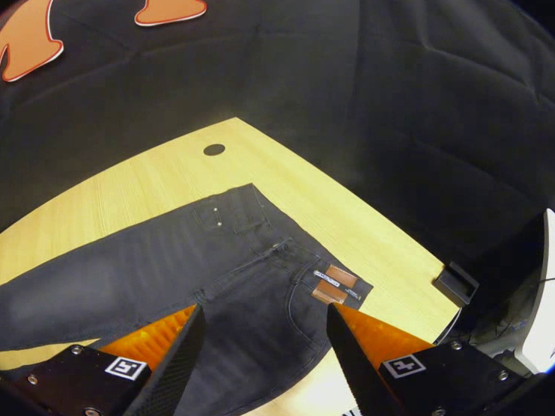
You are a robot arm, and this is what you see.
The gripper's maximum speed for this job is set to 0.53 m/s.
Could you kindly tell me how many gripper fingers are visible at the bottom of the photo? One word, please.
Two

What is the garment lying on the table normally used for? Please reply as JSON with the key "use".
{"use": "worn to cover the legs and lower body"}

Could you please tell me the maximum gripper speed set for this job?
The maximum gripper speed is set to 0.53 m/s.

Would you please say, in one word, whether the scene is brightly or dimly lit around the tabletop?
Brightly

What's the depth to pixel 339,367 (cm)? A rough figure will do.
about 22 cm

Guess how far the jeans near 261,284 is from the lens. [cm] A rough figure will do.
about 29 cm

